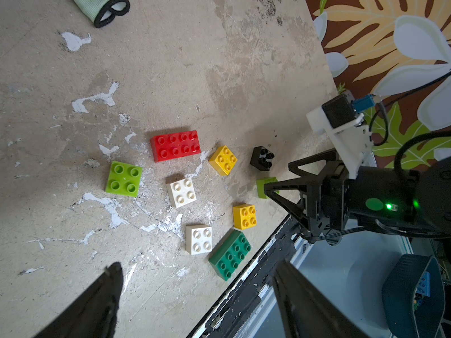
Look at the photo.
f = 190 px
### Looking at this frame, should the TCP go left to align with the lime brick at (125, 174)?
yes

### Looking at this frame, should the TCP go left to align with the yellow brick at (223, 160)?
no

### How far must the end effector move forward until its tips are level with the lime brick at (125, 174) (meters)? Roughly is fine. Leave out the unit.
0.12

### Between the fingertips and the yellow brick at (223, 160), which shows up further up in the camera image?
the yellow brick at (223, 160)

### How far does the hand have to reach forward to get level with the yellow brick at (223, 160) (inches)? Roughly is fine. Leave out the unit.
8

